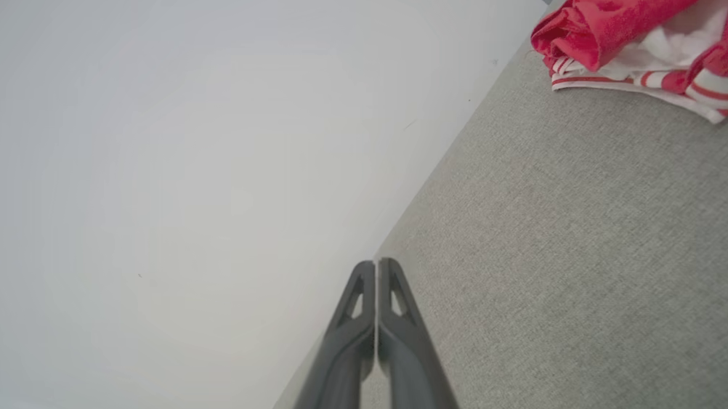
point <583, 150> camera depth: 8.7 inches.
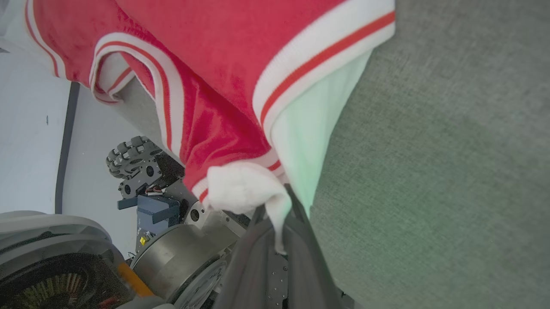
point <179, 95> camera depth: 4.8 inches.
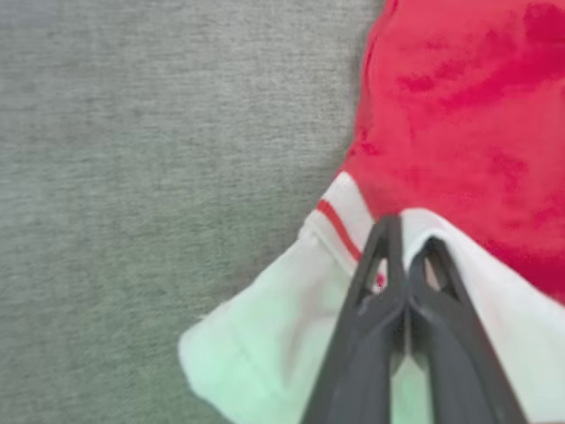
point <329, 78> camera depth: 5.9 inches.
